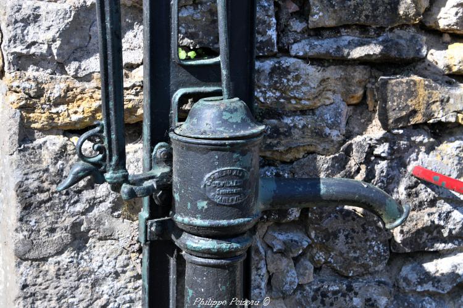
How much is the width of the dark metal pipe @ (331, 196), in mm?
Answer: 52 millimeters.
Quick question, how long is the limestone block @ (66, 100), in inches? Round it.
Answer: 10 inches.
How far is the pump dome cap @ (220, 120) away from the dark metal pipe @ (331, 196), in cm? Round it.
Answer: 32 centimeters.
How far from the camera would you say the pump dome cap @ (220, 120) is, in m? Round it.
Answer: 1.42 meters.
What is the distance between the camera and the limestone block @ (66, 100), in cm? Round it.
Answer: 158 centimeters.
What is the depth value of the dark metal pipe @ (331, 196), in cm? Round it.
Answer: 161 centimeters.
